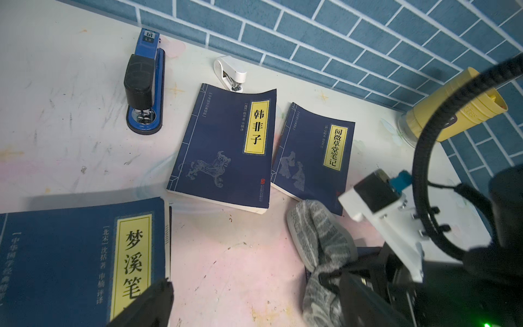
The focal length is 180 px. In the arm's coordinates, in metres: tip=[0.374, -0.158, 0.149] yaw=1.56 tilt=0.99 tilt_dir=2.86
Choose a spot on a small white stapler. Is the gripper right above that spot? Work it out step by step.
Small white stapler: pixel (231, 73)
Spot straight below the gripper: (210, 276)
Error right in the picture ~ -0.002 m
Error up in the picture ~ 0.278 m
Picture right, in the arm's axes = (cos(yaw), sin(yaw)) = (cos(1.56), sin(1.56)) = (0.011, 1.000)
Picture up, in the arm's axes = (-sin(yaw), cos(yaw)) = (-1.000, 0.011)
Move = error right * picture right + error up * picture up = -0.002 * (0.011, 1.000) + 0.278 * (-1.000, 0.011) = (-0.278, 0.001) m
Target = tip + move = (0.374, -0.158) + (-0.278, 0.001) = (0.096, -0.157) m
Distance to move = sqrt((-0.278)**2 + 0.001**2) = 0.278 m
Lined up (within 0.02 m)? 0.278 >= 0.02, so no
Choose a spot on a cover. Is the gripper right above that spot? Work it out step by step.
Cover: pixel (82, 259)
Spot straight below the gripper: (210, 276)
Error right in the picture ~ -0.109 m
Error up in the picture ~ 0.012 m
Picture right, in the arm's axes = (cos(yaw), sin(yaw)) = (cos(1.56), sin(1.56)) = (0.011, 1.000)
Picture up, in the arm's axes = (-sin(yaw), cos(yaw)) = (-1.000, 0.011)
Move = error right * picture right + error up * picture up = -0.109 * (0.011, 1.000) + 0.012 * (-1.000, 0.011) = (-0.013, -0.109) m
Target = tip + move = (0.374, -0.158) + (-0.013, -0.109) = (0.361, -0.267) m
Distance to move = sqrt((-0.013)**2 + (-0.109)**2) = 0.110 m
Lined up (within 0.02 m)? 0.110 >= 0.02, so no
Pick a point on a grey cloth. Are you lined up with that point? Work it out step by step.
Grey cloth: pixel (324, 242)
Spot straight below the gripper: (210, 276)
Error right in the picture ~ 0.132 m
Error up in the picture ~ 0.034 m
Picture right, in the arm's axes = (cos(yaw), sin(yaw)) = (cos(1.56), sin(1.56)) = (0.011, 1.000)
Picture up, in the arm's axes = (-sin(yaw), cos(yaw)) = (-1.000, 0.011)
Move = error right * picture right + error up * picture up = 0.132 * (0.011, 1.000) + 0.034 * (-1.000, 0.011) = (-0.033, 0.132) m
Target = tip + move = (0.374, -0.158) + (-0.033, 0.132) = (0.341, -0.026) m
Distance to move = sqrt((-0.033)**2 + 0.132**2) = 0.136 m
Lined up (within 0.02 m)? 0.136 >= 0.02, so no
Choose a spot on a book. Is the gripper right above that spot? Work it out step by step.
Book: pixel (224, 160)
Spot straight below the gripper: (210, 276)
Error right in the picture ~ 0.003 m
Error up in the picture ~ 0.134 m
Picture right, in the arm's axes = (cos(yaw), sin(yaw)) = (cos(1.56), sin(1.56)) = (0.011, 1.000)
Picture up, in the arm's axes = (-sin(yaw), cos(yaw)) = (-1.000, 0.011)
Move = error right * picture right + error up * picture up = 0.003 * (0.011, 1.000) + 0.134 * (-1.000, 0.011) = (-0.134, 0.004) m
Target = tip + move = (0.374, -0.158) + (-0.134, 0.004) = (0.240, -0.154) m
Distance to move = sqrt((-0.134)**2 + 0.004**2) = 0.134 m
Lined up (within 0.02 m)? 0.134 >= 0.02, so no
